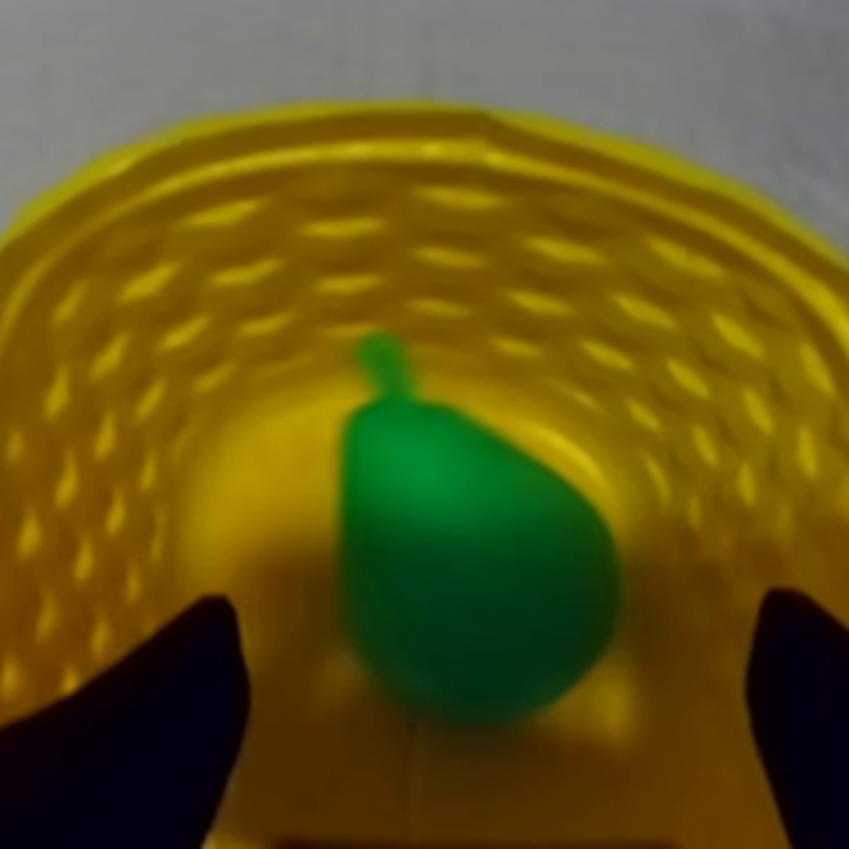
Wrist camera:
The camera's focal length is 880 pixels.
(1) I'm wondering whether the green pear is less wide than 60 millimeters.
Solution: No.
(2) Out of the green pear and the yellow basket, which is closer in?
Solution: Closer: the yellow basket
